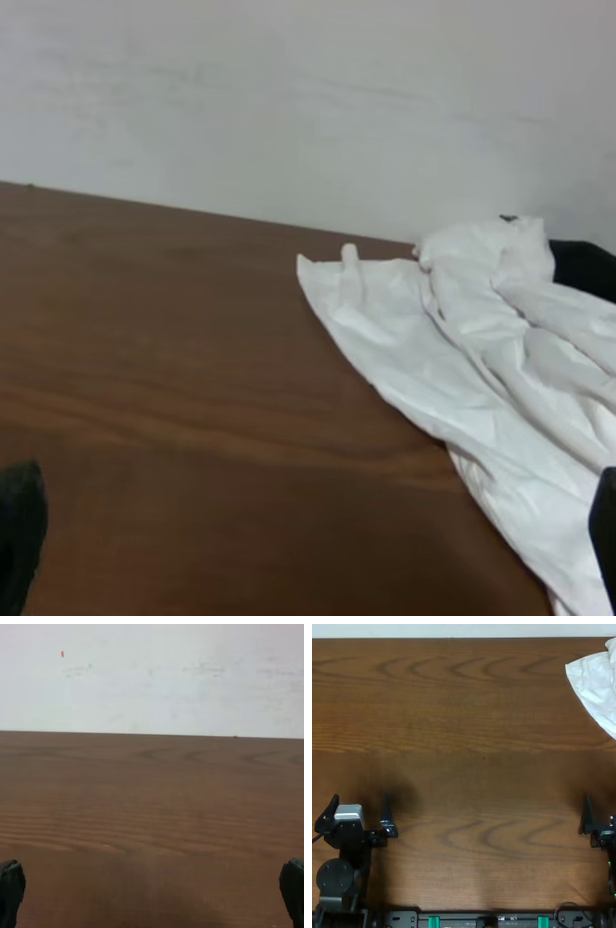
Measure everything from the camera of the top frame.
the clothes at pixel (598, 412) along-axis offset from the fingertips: 19 centimetres
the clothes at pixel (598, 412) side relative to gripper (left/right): right
